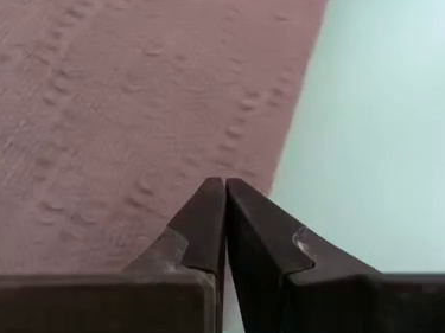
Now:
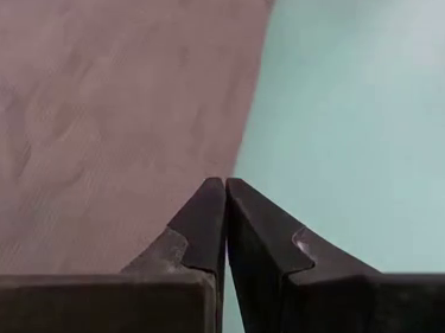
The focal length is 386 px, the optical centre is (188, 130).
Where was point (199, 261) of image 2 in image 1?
on the gripper
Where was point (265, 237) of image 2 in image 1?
on the gripper
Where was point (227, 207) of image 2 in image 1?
on the gripper
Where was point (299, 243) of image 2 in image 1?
on the gripper
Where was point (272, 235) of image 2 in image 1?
on the gripper
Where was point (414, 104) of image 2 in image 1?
out of view
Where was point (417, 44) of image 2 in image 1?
out of view
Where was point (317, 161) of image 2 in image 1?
out of view
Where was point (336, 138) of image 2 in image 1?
out of view
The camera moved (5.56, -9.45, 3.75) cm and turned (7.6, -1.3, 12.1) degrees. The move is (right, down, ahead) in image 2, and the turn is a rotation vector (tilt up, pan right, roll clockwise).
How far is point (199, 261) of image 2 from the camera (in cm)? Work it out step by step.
Same point in image 1: it moves with the camera, so can't triangulate
Estimated depth ≈ 6.2 cm
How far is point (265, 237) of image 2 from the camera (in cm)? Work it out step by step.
Same point in image 1: it moves with the camera, so can't triangulate
Estimated depth ≈ 7.0 cm
